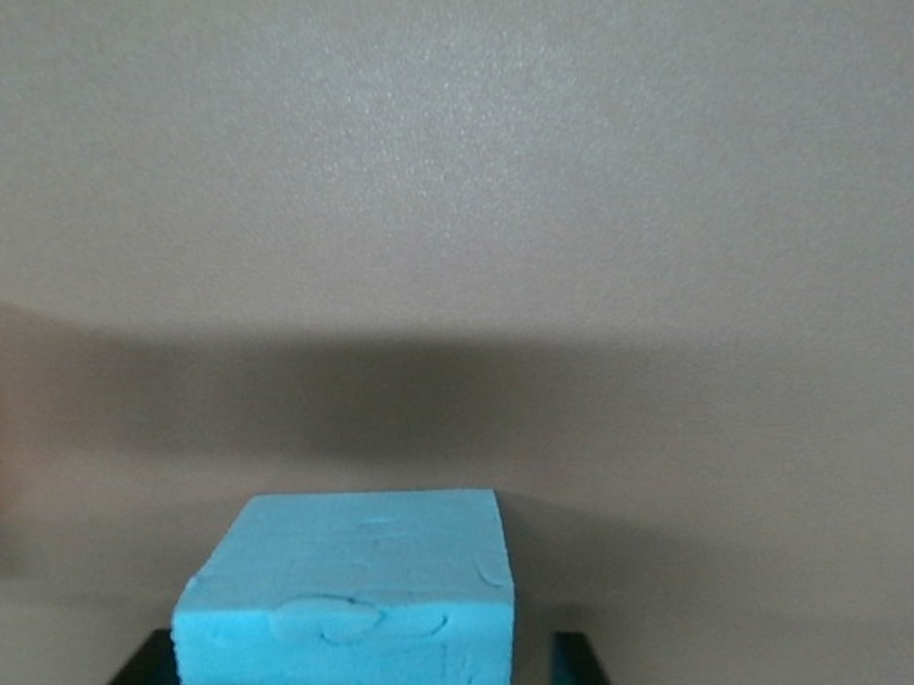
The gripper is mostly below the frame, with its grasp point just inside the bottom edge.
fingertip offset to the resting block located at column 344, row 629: Left 0.002m / up 0.026m / back 0.045m
